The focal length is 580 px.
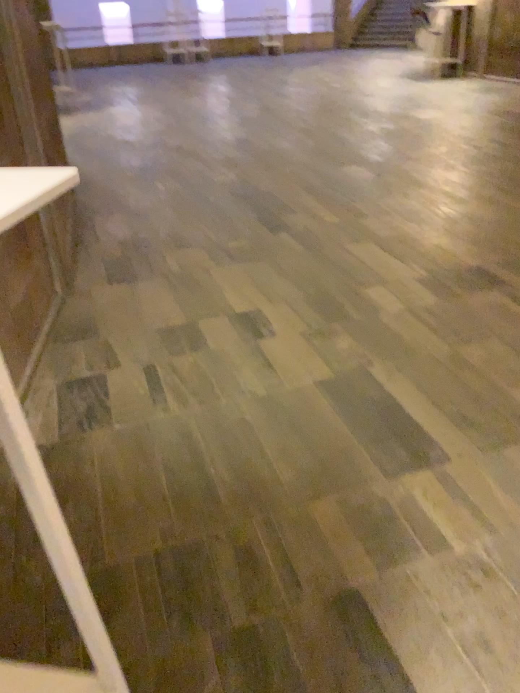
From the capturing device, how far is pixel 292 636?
141 cm

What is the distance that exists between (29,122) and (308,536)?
2106mm

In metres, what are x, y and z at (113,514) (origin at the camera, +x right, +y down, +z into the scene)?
(-0.45, 0.54, 1.78)

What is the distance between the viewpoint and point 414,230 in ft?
12.8

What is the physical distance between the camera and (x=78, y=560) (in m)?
1.62

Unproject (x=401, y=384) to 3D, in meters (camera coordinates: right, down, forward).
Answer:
(0.57, 0.18, 2.33)

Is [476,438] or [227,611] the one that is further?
[476,438]

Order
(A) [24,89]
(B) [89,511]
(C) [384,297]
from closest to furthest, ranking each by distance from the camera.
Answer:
(B) [89,511]
(A) [24,89]
(C) [384,297]

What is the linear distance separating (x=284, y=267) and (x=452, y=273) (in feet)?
3.13

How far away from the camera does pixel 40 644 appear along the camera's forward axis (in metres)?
1.45

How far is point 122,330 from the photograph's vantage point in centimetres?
283

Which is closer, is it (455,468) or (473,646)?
(473,646)

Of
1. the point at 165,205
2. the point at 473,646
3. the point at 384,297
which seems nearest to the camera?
the point at 473,646

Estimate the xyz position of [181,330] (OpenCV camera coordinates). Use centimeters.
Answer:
(-37, -4, 280)

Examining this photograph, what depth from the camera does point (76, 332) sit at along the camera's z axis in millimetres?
2811

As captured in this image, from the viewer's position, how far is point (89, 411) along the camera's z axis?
2.26 m

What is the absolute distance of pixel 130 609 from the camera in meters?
1.51

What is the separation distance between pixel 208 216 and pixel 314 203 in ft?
2.75

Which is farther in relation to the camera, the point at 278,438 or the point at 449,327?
the point at 449,327

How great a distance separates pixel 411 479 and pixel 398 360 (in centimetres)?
73

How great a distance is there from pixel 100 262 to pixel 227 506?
2.23 meters

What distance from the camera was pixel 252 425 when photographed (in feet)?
7.02

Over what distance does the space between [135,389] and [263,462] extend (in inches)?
27.5
